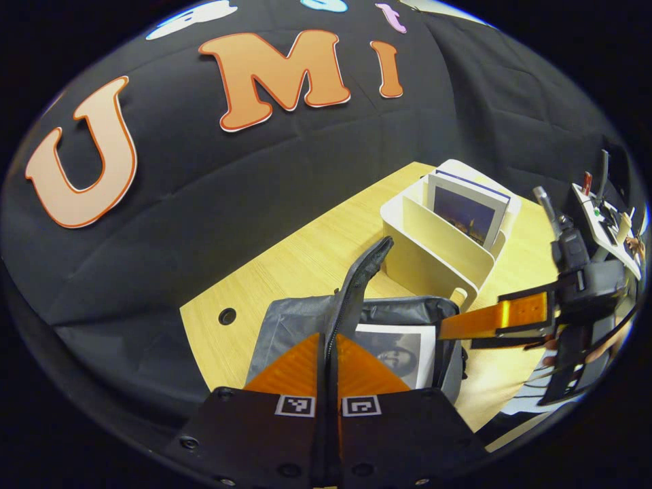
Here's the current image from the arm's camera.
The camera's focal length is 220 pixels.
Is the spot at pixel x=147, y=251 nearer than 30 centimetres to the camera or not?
No.
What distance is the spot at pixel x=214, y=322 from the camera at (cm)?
Somewhere near 50.7 centimetres.
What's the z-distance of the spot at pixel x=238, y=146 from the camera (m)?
Close to 0.417 metres.
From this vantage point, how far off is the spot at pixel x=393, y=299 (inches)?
Its depth is about 16.4 inches.
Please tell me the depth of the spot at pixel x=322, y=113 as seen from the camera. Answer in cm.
About 50.5 centimetres.
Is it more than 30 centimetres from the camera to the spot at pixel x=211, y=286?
Yes.
